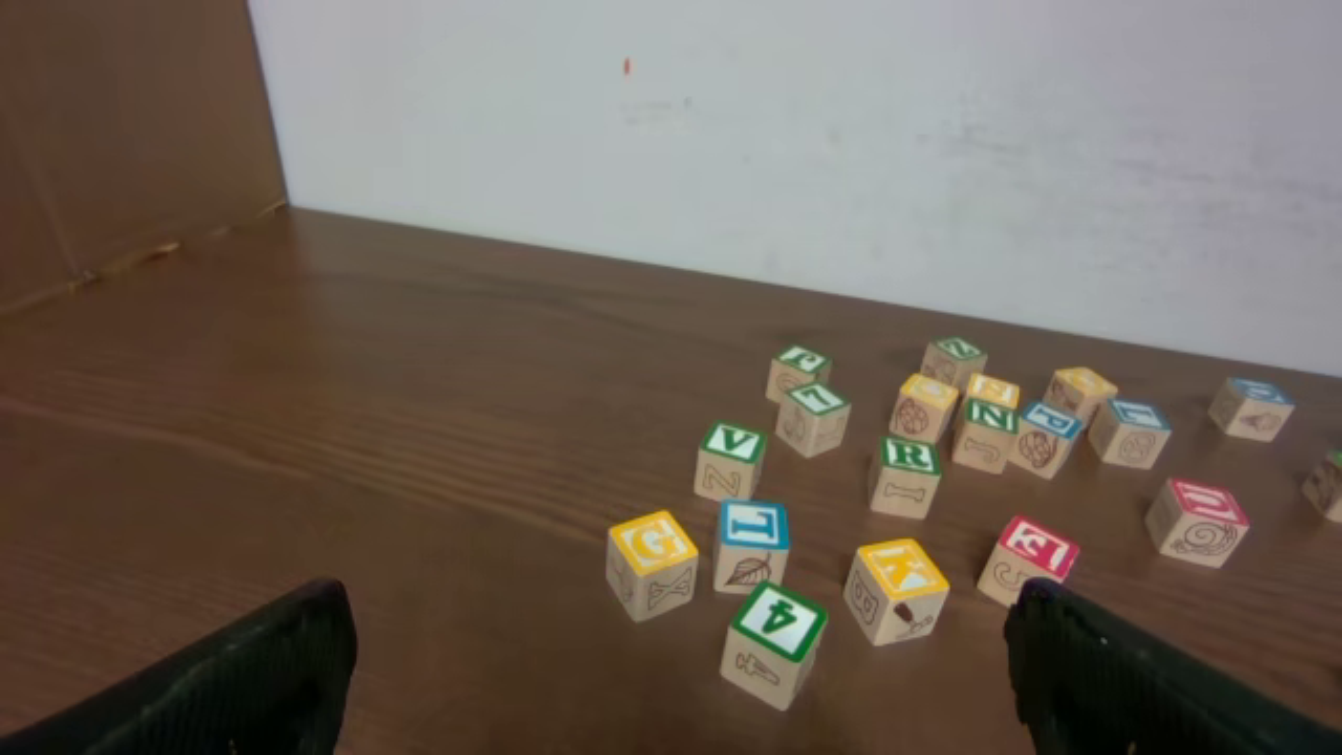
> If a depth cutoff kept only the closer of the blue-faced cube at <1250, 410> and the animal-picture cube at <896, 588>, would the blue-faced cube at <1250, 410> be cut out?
yes
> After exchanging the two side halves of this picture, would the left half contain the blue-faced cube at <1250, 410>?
yes
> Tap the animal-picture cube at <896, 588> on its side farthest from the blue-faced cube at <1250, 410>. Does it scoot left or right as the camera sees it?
right
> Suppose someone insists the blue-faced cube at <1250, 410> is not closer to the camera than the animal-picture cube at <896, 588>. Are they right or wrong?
right
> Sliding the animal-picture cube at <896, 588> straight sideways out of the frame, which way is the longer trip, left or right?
left
